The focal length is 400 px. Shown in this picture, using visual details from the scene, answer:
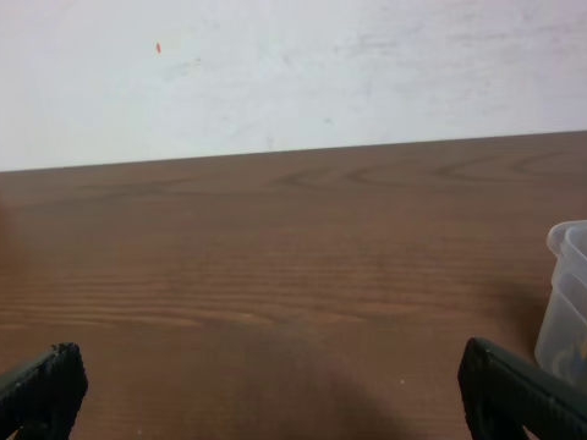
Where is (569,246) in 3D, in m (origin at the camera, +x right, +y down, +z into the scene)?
(0.151, 0.014, 0.229)

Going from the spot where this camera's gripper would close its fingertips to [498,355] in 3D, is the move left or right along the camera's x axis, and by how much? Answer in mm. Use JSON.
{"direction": "right", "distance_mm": 51}

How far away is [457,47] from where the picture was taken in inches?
21.62

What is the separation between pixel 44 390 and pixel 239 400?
0.209 metres

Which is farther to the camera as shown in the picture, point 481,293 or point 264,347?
point 481,293

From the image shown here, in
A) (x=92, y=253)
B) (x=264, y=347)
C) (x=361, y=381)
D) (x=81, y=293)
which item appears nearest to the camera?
(x=361, y=381)

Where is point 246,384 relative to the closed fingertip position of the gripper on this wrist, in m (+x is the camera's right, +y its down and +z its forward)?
(-0.025, 0.082, 0.181)

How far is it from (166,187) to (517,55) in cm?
51.0

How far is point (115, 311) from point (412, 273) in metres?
0.269

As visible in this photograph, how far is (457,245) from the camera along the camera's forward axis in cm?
39.6

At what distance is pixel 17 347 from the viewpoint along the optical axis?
313 millimetres

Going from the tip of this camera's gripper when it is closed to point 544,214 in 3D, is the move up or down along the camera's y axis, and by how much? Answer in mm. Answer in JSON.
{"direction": "up", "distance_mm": 40}

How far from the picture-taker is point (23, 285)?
0.381 metres

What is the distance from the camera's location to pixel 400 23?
535 millimetres

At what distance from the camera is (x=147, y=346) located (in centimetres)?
30.8

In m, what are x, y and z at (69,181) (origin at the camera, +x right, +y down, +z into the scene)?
(-0.348, -0.060, 0.588)

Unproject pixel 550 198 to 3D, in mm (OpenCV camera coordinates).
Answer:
(281, -24, 456)

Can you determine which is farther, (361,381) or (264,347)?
(264,347)

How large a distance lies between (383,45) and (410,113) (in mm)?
105

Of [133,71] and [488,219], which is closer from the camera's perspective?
[488,219]

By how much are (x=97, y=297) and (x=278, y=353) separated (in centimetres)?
18.7

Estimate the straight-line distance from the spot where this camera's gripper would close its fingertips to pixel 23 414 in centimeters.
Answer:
4.9

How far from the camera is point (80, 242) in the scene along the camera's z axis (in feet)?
1.451

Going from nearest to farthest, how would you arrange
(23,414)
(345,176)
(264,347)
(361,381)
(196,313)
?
1. (23,414)
2. (361,381)
3. (264,347)
4. (196,313)
5. (345,176)

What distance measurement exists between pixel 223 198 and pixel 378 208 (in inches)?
7.59

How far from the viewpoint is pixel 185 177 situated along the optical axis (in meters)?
0.569

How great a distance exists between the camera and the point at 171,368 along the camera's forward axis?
11.41 inches
